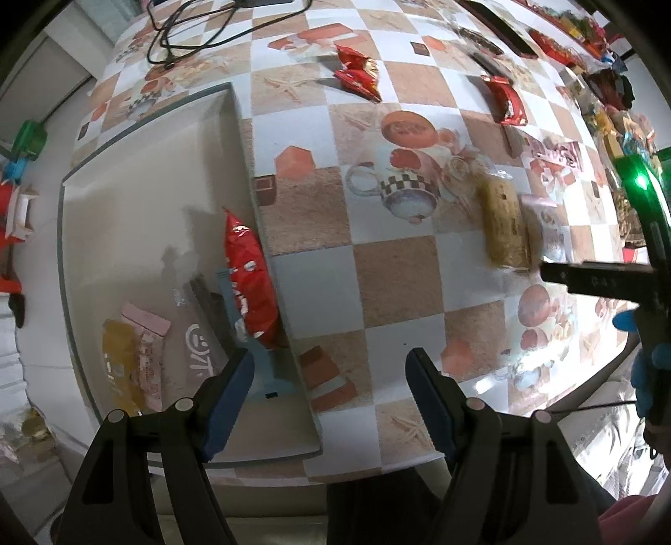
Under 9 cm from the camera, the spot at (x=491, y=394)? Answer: No.
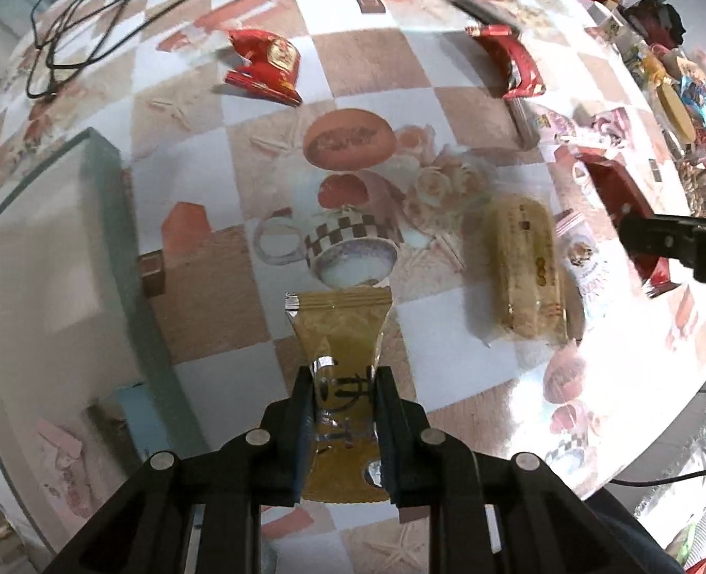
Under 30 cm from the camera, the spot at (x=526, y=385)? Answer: Yes.
